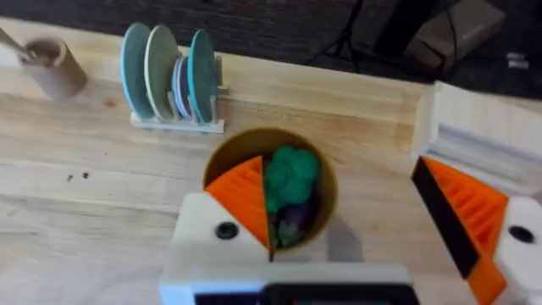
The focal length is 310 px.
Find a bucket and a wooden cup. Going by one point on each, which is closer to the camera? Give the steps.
Bucket: at (227, 154), depth ≈ 34.3 cm
Wooden cup: at (55, 68), depth ≈ 39.6 cm
Comparison: 34.3 < 39.6
Closer: bucket
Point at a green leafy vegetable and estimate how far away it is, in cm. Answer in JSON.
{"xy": [292, 174], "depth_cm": 32.3}
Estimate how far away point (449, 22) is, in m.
1.813
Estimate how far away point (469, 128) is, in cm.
42.9
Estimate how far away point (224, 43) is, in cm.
169.6
